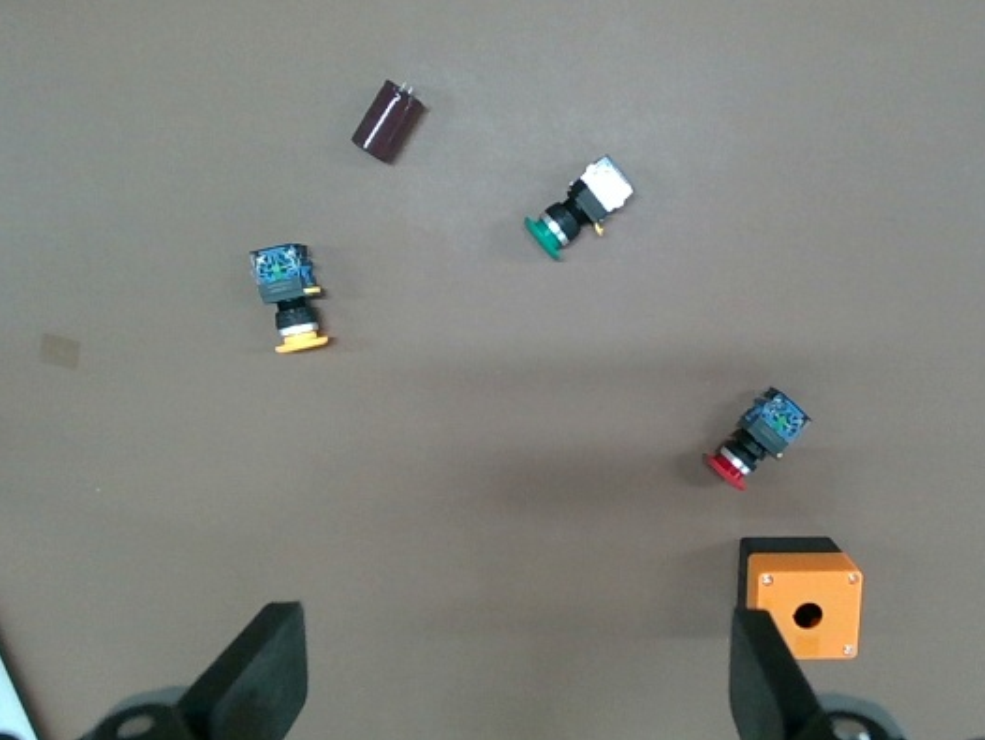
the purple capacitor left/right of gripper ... left
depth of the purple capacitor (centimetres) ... 51.3
